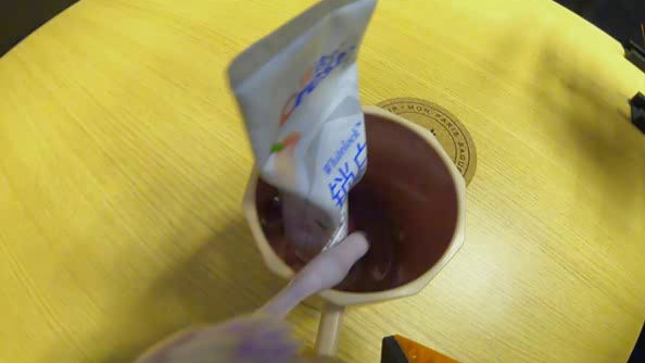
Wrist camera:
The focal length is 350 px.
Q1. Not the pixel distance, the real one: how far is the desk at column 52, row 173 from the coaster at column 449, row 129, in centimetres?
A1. Looks like 31 cm.

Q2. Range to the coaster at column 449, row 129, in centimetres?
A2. About 25 cm from the camera.

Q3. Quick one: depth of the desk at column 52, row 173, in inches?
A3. Around 8 in.

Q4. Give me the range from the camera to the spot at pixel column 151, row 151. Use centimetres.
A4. 23 cm or so.

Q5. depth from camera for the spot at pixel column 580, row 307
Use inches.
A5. Roughly 7 in.

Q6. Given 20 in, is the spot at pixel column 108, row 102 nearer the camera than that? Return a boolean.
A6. True

